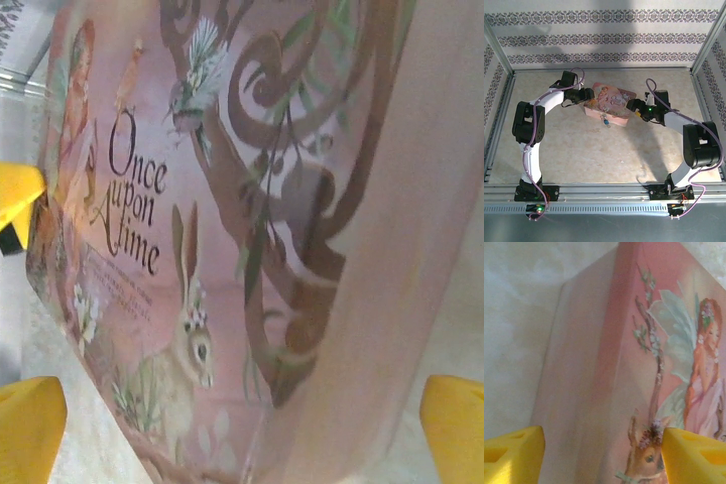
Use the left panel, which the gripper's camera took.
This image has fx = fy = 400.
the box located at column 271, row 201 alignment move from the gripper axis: 0.3 in right, 1.6 in up
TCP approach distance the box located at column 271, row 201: 0.7 in
